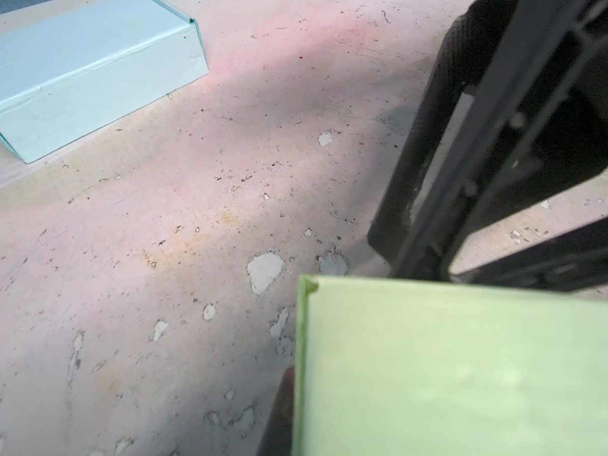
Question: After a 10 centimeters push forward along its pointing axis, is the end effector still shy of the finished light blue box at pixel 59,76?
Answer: yes

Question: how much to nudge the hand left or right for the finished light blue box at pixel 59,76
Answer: 0.164 meters to the left

